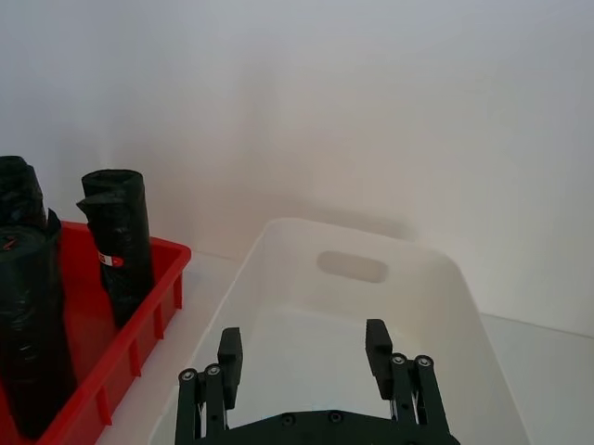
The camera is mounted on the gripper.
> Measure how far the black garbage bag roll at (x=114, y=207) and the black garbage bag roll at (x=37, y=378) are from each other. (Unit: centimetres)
About 13.2 centimetres
